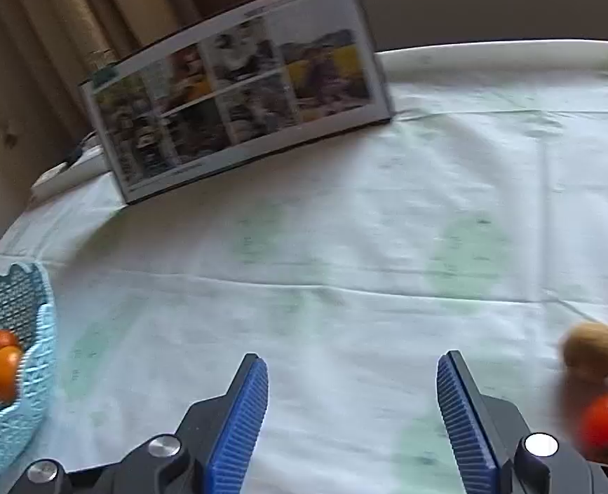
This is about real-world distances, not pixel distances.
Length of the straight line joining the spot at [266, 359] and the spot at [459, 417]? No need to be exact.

6 inches

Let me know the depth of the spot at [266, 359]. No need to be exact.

9 inches

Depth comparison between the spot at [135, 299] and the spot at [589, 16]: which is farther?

The spot at [589, 16]

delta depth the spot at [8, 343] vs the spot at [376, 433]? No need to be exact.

5 inches

